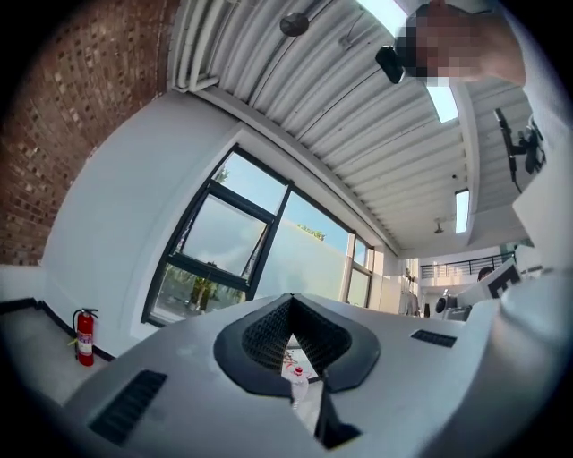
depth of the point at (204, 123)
about 109.0 centimetres
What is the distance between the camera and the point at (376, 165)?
about 155.7 centimetres
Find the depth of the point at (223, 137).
about 119.3 centimetres
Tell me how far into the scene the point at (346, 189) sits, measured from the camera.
about 203.1 centimetres
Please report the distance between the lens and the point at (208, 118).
about 111.8 centimetres
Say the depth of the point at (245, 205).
about 147.2 centimetres
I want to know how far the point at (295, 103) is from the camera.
about 119.4 centimetres
